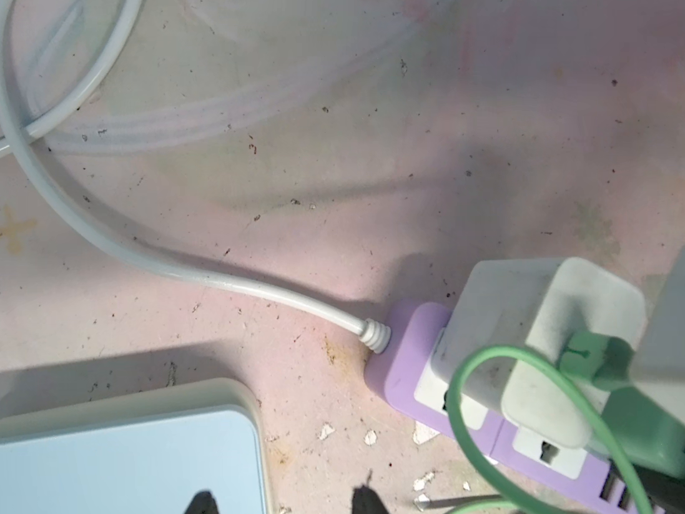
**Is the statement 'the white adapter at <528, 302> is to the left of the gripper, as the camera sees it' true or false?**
False

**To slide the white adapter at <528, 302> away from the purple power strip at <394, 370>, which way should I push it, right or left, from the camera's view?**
Right

